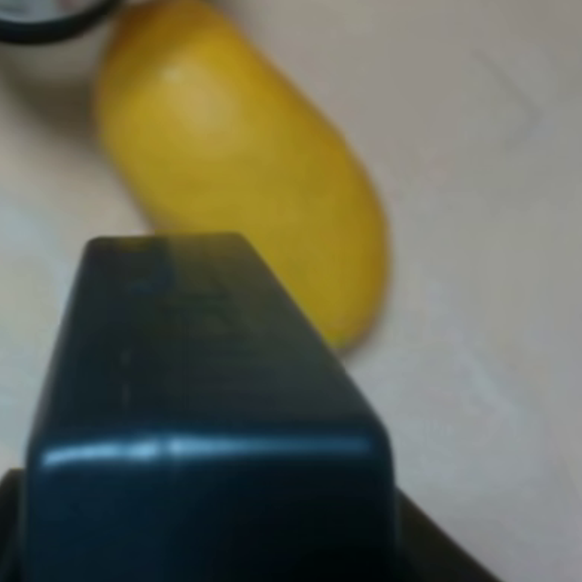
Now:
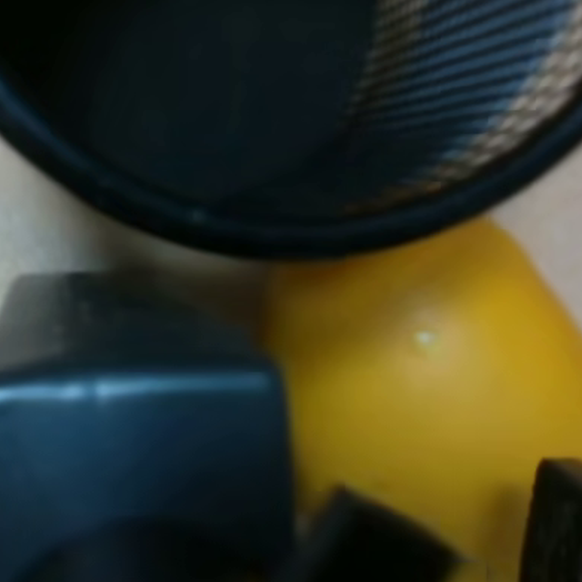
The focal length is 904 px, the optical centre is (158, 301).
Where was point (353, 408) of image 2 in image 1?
[157, 116]
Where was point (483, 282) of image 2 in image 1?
[217, 34]
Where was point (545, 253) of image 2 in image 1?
[310, 53]
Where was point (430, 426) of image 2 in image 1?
[197, 117]
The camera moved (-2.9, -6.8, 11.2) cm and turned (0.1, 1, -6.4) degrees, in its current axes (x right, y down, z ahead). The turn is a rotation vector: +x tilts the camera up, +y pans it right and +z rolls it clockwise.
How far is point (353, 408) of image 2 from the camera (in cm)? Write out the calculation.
Match in image 1: (157, 116)
Lens distortion: small
With the camera's turn undone = (157, 116) rotated by (-0.1, -1, 6.4) degrees = (162, 118)
Shift in y = 118 - 408 = -290 px
Pixels from centre = 118 - 301 = -183 px
Depth = (focal length × move down - pixels from centre × move ahead) / shift = (904 × (-6.8) - (-183) × 11.2) / (-290) = (-6147.2 - (-2049.6)) / (-290) = -4097.6 / (-290) = 14.1 cm
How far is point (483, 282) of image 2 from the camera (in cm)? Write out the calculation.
Match in image 1: (217, 34)
Lens distortion: small
With the camera's turn undone = (217, 34) rotated by (-0.1, -1, 6.4) degrees = (230, 43)
Shift in x = 230 - 483 = -253 px
Pixels from centre = 230 - 158 = 72 px
Depth = (focal length × move right - pixels from centre × move ahead) / shift = (904 × (-2.9) - 72 × 11.2) / (-253) = (-2621.6 - 806.4) / (-253) = -3428 / (-253) = 13.5 cm
